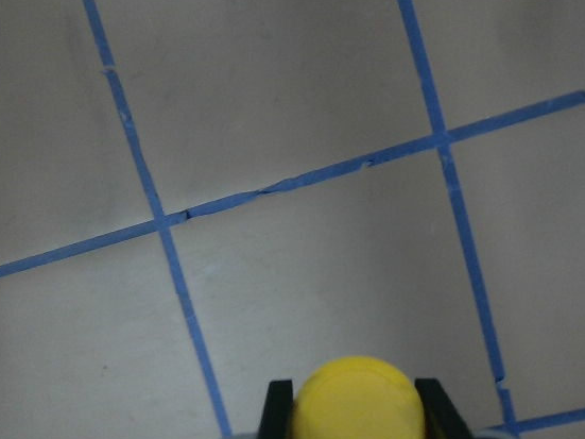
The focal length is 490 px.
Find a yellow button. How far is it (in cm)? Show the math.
Location: (359, 436)
Opposite edges: (292, 421), (424, 421)
Size in the image = 424 - 292 = 132 px
True size ≈ 3.6 cm
Depth = focal length × true size / size in the image = 490 × 3.6 / 132 = 13.4 cm
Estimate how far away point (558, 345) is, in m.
0.390
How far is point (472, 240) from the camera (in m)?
0.387
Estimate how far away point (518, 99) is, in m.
0.366
